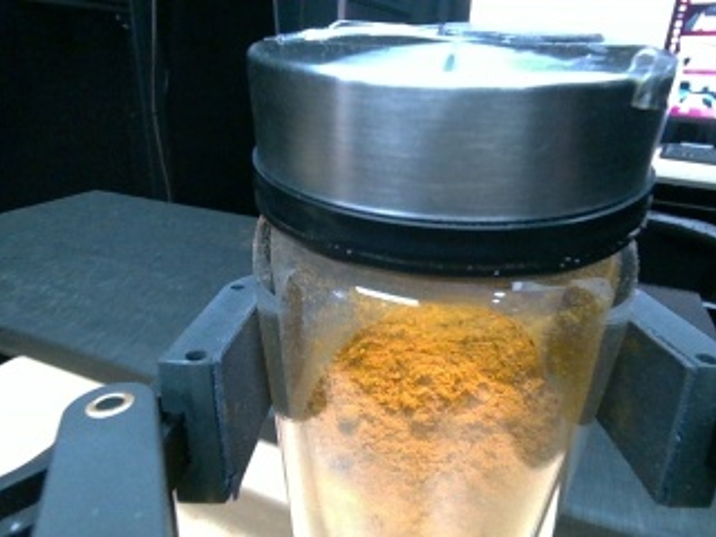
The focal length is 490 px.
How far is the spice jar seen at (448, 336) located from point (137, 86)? Straight line: 1344 millimeters.
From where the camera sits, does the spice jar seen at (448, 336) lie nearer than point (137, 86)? Yep
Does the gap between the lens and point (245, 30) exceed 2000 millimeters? Nope
